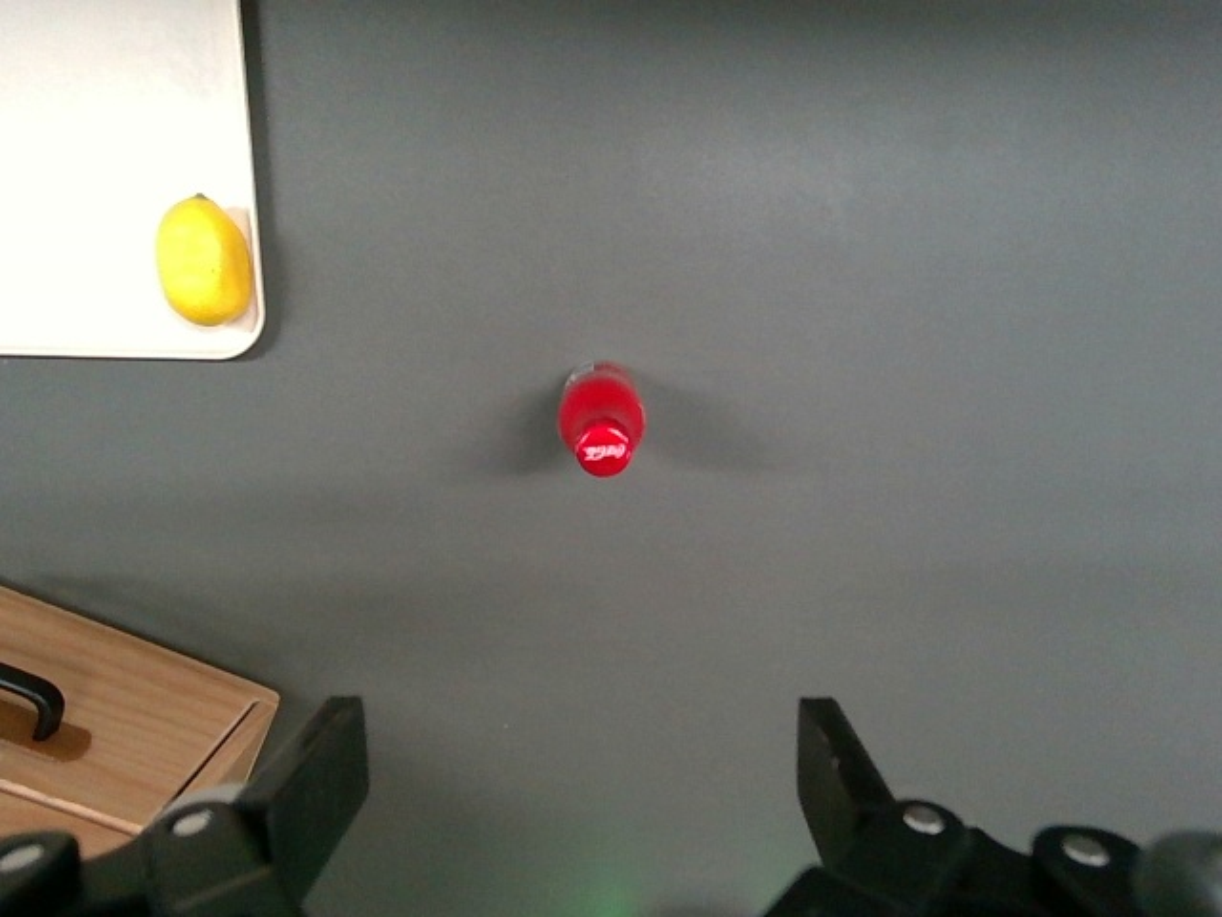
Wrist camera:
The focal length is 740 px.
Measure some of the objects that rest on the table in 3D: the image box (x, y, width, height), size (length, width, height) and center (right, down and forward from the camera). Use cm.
1. red bottle: [558, 361, 87, 117], [4.7, 4.1, 19.1], [-0.8, -3.6, 45.9] cm

